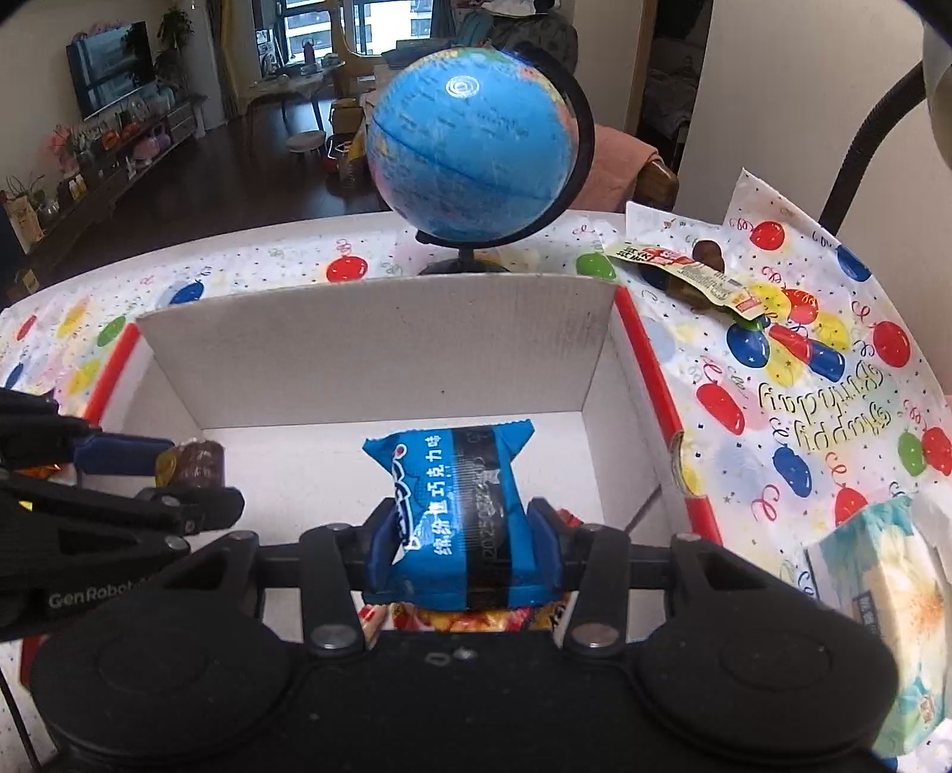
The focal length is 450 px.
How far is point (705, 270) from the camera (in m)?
0.368
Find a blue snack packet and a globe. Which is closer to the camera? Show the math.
Blue snack packet: pixel (453, 512), depth ≈ 12.7 cm
Globe: pixel (476, 149), depth ≈ 21.2 cm
Compare the depths: 12.7 < 21.2
Answer: blue snack packet
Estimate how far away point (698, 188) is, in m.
0.824
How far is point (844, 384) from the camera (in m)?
0.288
